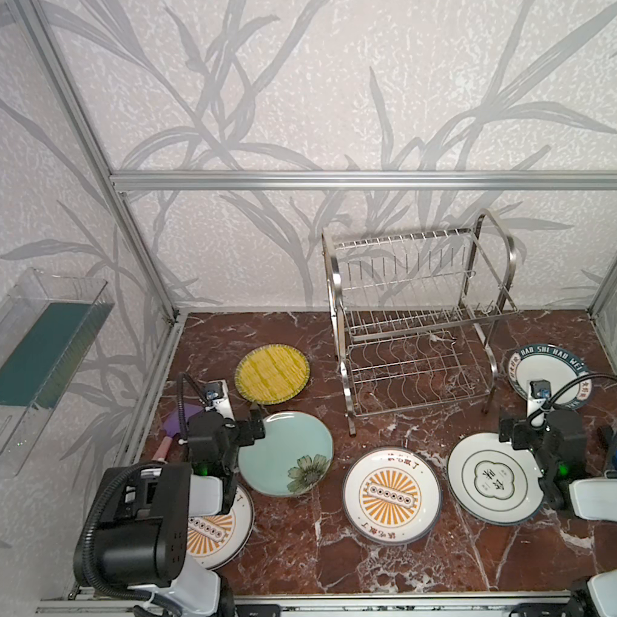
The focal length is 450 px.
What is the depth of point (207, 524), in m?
0.861
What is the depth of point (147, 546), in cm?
45.5
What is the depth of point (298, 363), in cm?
110.6
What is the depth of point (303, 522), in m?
0.873
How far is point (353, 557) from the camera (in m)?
0.833
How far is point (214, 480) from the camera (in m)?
0.688
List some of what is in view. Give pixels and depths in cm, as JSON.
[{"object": "stainless steel dish rack", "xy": [413, 329], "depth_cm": 75.9}]
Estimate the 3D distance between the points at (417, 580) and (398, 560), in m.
0.047
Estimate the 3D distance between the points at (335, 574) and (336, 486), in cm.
16.7
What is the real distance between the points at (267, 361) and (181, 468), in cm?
61.3
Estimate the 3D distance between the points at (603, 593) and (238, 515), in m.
0.634
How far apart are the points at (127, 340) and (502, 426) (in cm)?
88.6
